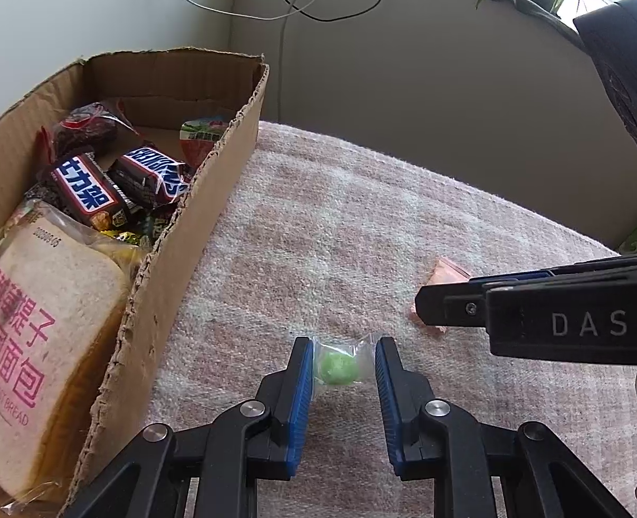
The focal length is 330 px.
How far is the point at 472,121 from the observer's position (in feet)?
1.765

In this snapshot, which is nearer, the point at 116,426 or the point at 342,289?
the point at 116,426

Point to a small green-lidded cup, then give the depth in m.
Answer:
[203, 135], 0.177 m

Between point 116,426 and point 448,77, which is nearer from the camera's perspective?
point 116,426

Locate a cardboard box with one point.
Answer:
(182,240)

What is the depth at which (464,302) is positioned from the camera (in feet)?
0.405

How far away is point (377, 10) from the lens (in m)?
0.425

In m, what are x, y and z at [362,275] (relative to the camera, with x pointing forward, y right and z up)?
(0.170, 0.023, -0.009)

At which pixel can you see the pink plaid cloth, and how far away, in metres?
(351,231), 0.186 metres

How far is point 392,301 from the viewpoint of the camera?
0.535 ft

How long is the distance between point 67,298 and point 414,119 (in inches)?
24.32

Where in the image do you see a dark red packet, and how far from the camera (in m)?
(84, 125), 0.155 m

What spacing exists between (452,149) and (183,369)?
636 mm

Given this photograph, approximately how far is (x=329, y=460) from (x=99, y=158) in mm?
220

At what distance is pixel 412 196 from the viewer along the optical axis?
0.217 m

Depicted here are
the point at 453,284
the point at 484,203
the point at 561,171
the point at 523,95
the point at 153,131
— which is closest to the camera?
the point at 453,284

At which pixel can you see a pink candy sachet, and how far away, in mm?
(444, 273), 180 mm

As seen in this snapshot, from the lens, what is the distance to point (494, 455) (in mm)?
60

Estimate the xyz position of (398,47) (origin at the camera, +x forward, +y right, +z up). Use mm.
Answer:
(466, 132, 371)

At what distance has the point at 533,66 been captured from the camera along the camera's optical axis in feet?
1.366

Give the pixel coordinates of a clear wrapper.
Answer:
(336,368)

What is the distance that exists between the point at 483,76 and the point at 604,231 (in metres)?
0.578

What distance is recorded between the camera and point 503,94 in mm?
479
